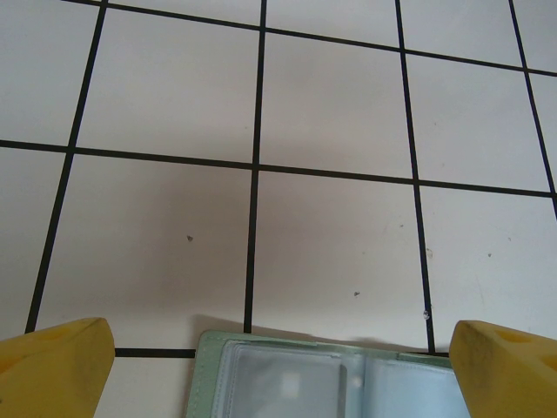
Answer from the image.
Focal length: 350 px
What's the 3D distance the spot at pixel (506, 185) to the spot at pixel (458, 252) in metres?
Roughly 0.062 m
Identify whichever of the spot at pixel (155, 254) and the spot at pixel (506, 185) lies farther from the camera.
The spot at pixel (506, 185)
Relative to the camera, is the spot at pixel (458, 252) farther off than the spot at pixel (12, 178)?
Yes
